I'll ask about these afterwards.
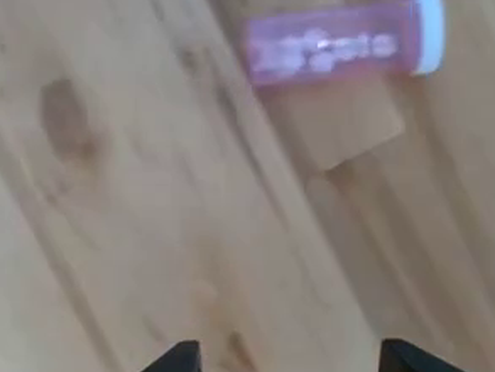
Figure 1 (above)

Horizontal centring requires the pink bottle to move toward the left.
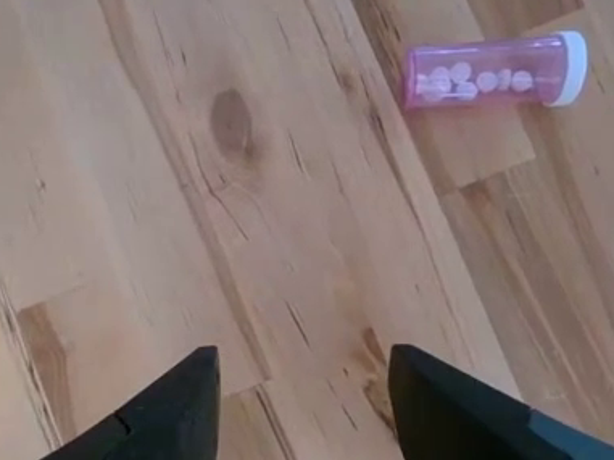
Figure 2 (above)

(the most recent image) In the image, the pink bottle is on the right.
